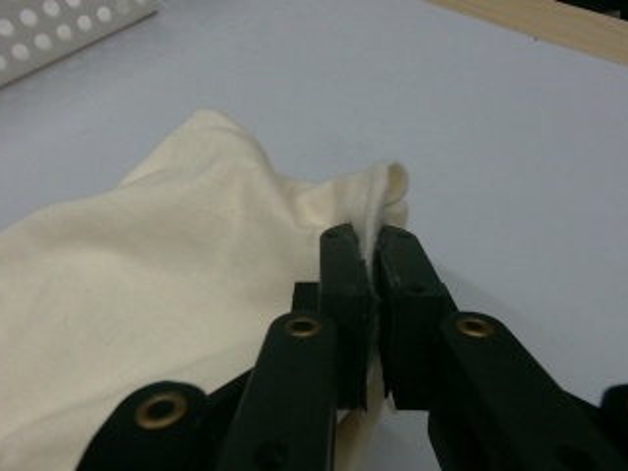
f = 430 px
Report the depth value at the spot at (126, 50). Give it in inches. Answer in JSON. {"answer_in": 11.3}
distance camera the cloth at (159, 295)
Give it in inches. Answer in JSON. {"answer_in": 6.1}
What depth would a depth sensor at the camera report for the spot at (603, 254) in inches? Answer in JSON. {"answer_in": 6.6}
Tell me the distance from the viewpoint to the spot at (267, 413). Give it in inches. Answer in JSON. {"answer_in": 2.1}
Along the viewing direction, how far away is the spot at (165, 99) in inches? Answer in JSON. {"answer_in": 9.9}
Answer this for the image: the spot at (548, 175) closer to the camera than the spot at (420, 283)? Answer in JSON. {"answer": false}
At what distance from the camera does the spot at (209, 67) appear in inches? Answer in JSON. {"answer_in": 10.6}
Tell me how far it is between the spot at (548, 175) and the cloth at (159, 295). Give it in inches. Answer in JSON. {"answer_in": 6.9}
